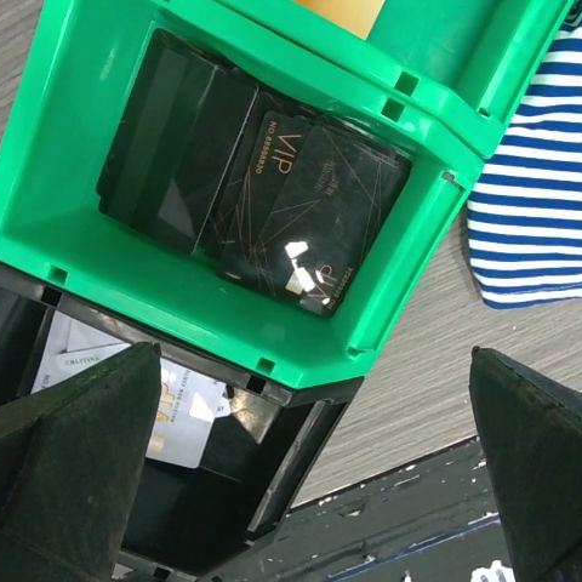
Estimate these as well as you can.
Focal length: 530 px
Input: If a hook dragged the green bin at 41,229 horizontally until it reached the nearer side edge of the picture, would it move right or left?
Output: Left
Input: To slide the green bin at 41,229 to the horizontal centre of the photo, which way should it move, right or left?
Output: Right
